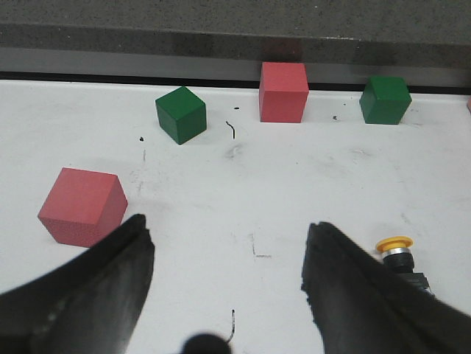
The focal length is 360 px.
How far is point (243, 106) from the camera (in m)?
0.534
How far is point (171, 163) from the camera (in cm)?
46.5
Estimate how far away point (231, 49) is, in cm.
50.5
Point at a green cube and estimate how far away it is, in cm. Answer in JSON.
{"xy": [180, 110], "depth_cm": 45.6}
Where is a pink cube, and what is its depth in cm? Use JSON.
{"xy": [283, 91], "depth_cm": 46.9}
